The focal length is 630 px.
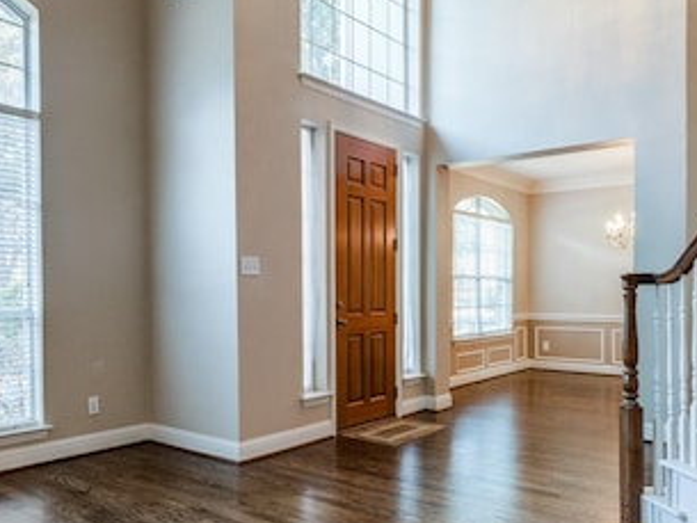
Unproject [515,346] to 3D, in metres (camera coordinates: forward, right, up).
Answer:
(9.07, 2.30, -1.21)

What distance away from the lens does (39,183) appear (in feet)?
13.2

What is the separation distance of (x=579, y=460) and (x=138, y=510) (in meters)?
2.86

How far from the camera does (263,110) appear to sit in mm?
4413

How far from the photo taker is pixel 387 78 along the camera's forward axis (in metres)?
5.99

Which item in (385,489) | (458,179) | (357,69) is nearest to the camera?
(385,489)

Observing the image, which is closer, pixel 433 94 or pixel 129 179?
pixel 129 179

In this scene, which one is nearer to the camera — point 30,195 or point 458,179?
point 30,195

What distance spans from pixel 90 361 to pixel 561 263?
6.94 metres

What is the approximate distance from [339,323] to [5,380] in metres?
2.46

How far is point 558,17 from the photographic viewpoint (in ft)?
18.2

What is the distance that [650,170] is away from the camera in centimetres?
501

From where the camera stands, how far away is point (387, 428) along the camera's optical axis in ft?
16.8

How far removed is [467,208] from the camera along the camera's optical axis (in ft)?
27.0

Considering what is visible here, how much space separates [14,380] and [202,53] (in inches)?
100

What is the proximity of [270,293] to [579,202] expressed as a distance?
6.10 metres

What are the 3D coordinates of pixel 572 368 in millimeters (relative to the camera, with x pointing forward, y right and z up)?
(9014, 3070, -1518)

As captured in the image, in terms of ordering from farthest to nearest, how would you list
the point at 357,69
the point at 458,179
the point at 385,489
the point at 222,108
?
the point at 458,179
the point at 357,69
the point at 222,108
the point at 385,489

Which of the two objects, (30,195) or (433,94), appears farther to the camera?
(433,94)

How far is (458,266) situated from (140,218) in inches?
176

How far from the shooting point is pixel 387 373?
218 inches

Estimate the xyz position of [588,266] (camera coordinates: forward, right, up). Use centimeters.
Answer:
(897, 324, -8)

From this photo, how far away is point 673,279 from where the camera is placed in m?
3.02
